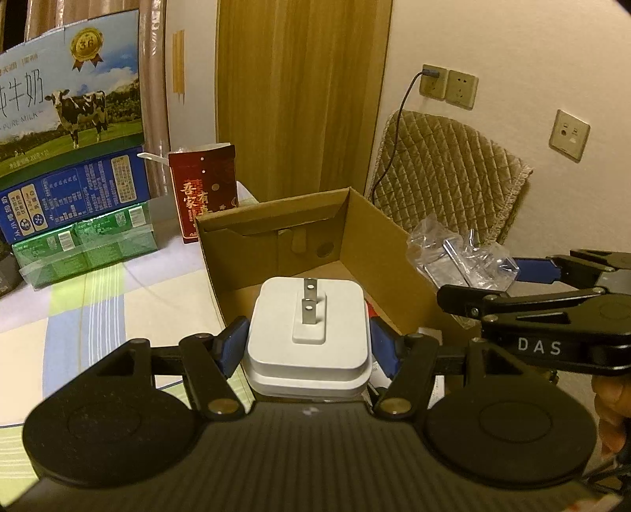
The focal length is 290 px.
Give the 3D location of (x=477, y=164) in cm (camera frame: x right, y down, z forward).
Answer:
(37.2, -19.3, 55.9)

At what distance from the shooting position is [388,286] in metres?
0.37

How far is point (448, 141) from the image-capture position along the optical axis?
2.006 feet

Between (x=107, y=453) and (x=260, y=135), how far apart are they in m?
0.70

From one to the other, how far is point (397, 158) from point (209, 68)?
529mm

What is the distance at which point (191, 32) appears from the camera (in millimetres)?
589

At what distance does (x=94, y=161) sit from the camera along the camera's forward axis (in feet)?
1.03

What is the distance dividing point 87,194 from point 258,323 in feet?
1.25

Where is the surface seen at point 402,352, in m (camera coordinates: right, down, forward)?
(0.034, 0.037, 0.099)

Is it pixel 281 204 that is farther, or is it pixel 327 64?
pixel 327 64

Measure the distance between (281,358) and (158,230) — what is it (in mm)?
474

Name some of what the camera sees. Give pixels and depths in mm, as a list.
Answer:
- cardboard box [379,252]: 366 mm
- white charger [308,335]: 123 mm

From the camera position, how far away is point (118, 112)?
29.5 cm

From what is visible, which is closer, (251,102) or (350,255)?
(350,255)

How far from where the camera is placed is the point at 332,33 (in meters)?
0.58

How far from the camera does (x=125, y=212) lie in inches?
15.01

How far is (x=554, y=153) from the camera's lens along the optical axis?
0.44m

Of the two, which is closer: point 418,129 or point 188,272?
point 188,272
